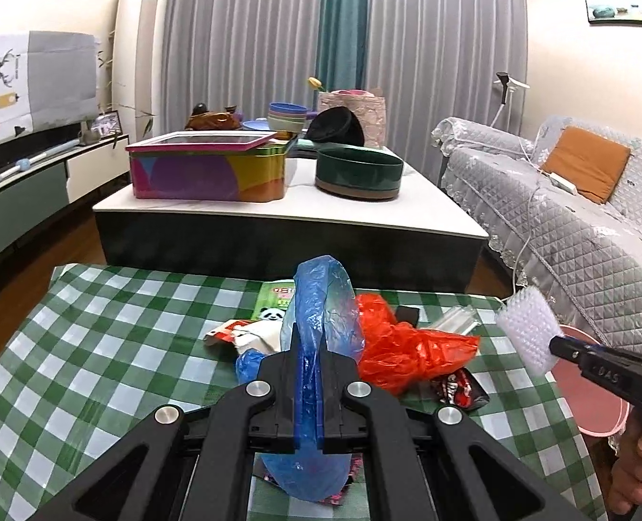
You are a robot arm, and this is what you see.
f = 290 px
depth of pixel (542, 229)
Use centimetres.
roughly 77.6 centimetres
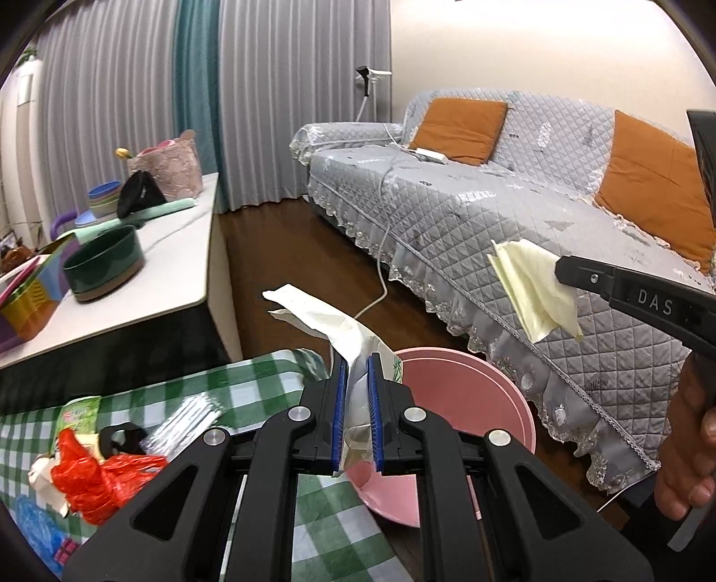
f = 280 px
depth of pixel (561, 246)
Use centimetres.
roughly 38.3 centimetres
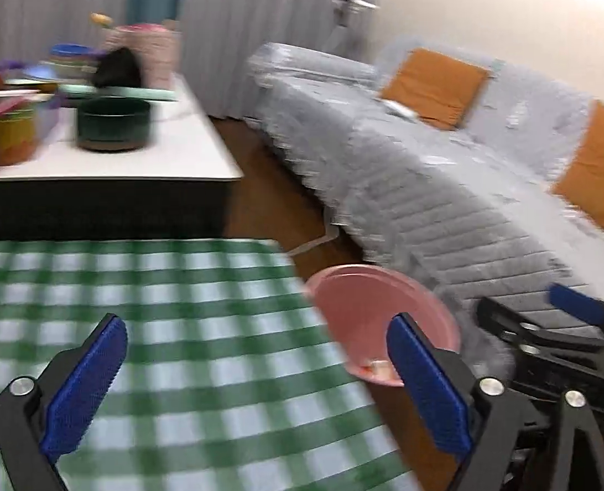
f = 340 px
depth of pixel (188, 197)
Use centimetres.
roughly 43.5 centimetres
